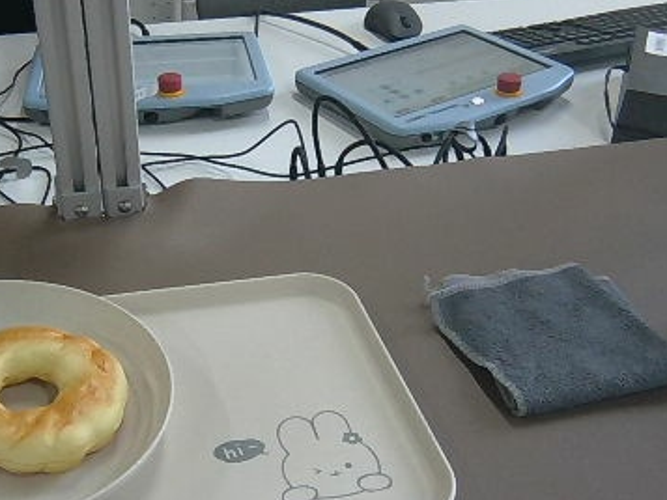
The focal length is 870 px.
The distance from the camera to the spot at [159, 116] is 1021 mm.
The depth at the spot at [228, 84] is 1062 mm.
Taking depth into account, the spot at [187, 79] and the spot at [402, 301] are 583 mm apart.
The vector from the spot at [509, 38] to the spot at [228, 84] has a length of 423 mm.
